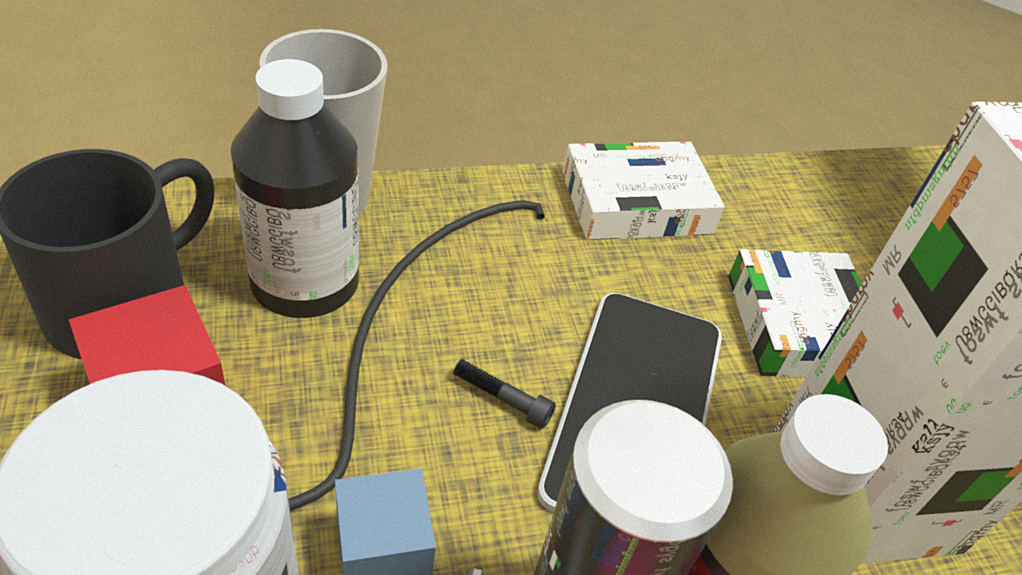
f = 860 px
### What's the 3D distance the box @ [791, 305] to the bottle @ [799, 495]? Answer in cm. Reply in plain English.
They're about 22.9 centimeters apart.

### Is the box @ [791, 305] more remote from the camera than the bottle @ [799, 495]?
Yes

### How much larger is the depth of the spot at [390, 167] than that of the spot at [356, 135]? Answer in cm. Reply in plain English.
Looks like 108.8 centimeters.

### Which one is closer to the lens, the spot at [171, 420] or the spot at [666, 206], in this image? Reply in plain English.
That's the spot at [171, 420].

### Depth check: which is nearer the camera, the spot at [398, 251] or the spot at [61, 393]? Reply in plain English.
That's the spot at [61, 393].

